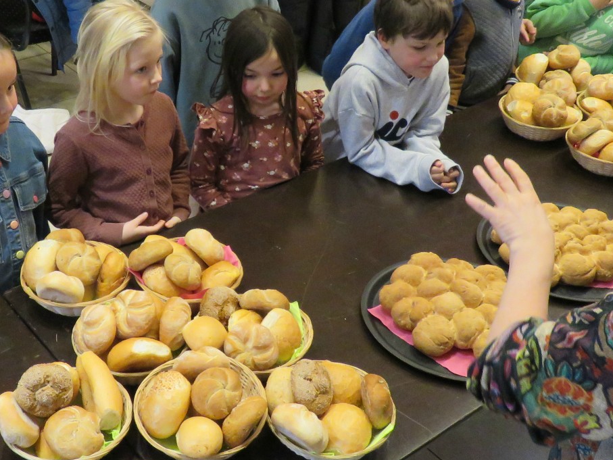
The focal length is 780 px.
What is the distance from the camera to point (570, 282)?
162cm

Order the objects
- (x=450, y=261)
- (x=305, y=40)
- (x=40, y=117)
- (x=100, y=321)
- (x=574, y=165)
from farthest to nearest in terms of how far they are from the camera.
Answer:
(x=305, y=40)
(x=40, y=117)
(x=574, y=165)
(x=450, y=261)
(x=100, y=321)

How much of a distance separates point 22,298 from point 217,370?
0.50 meters

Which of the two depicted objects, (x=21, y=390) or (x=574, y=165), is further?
(x=574, y=165)

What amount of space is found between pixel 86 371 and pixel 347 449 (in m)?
0.43

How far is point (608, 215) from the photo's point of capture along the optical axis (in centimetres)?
190

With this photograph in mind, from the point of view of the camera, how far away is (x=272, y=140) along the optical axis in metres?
2.07

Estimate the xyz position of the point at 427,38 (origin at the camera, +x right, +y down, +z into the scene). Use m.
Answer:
(0.29, -0.47, 1.96)

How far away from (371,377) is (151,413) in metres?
0.36

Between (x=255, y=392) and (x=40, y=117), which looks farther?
(x=40, y=117)

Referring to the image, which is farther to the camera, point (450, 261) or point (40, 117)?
point (40, 117)

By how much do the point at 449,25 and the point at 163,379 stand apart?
1.22 metres

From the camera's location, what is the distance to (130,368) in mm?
1273

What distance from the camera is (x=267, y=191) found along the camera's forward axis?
74.0 inches

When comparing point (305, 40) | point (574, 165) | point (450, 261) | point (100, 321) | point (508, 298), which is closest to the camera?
point (508, 298)

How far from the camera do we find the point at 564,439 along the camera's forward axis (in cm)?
97

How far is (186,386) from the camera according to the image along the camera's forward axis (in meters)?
1.20

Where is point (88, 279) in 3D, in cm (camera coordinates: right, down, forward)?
(-41, 9, 142)

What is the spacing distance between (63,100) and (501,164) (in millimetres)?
2622

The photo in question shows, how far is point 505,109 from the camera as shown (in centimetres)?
220

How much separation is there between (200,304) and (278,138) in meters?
0.76

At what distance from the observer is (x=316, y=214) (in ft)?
5.94

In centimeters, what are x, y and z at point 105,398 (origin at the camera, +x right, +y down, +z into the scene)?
(-31, 26, 118)
